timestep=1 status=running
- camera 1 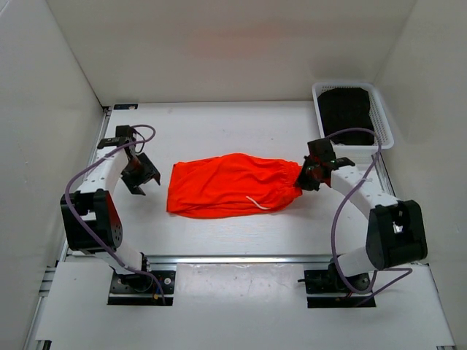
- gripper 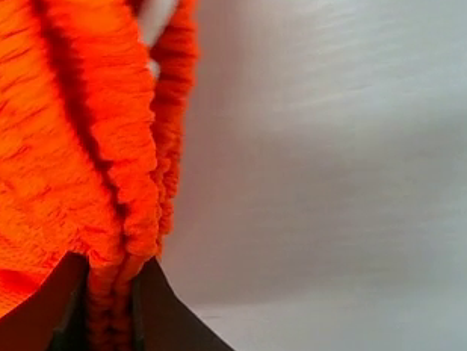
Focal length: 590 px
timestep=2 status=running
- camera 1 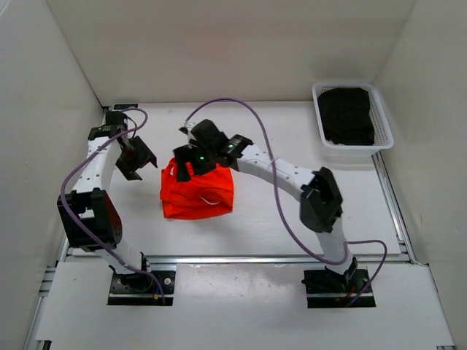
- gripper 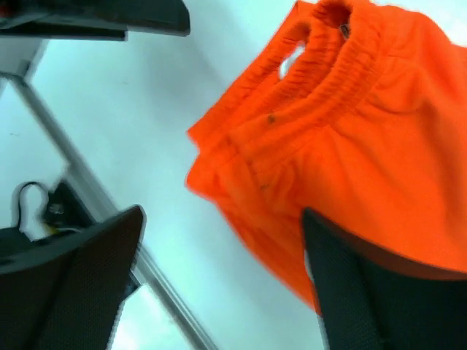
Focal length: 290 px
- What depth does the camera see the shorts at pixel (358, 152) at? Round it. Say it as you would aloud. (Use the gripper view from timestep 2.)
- Twenty-three centimetres.
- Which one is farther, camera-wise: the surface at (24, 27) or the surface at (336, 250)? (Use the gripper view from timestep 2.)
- The surface at (24, 27).
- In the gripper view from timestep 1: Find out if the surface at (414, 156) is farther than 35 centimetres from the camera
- No.
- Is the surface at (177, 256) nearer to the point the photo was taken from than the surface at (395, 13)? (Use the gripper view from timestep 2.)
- No.
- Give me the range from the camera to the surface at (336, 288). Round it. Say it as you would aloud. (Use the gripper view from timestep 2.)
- Nine centimetres.
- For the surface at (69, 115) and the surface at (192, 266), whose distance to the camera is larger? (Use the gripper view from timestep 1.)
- The surface at (192, 266).
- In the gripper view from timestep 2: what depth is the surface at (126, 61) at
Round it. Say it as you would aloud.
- Thirty-five centimetres.
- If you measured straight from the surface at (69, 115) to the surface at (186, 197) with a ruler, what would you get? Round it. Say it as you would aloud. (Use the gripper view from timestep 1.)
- Eight centimetres.
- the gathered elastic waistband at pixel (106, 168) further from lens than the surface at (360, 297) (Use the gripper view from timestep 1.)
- No.
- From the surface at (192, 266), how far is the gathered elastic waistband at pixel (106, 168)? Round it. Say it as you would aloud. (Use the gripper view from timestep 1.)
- Ten centimetres.
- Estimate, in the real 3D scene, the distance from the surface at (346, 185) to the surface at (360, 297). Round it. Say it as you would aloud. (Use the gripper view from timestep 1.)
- Four centimetres.
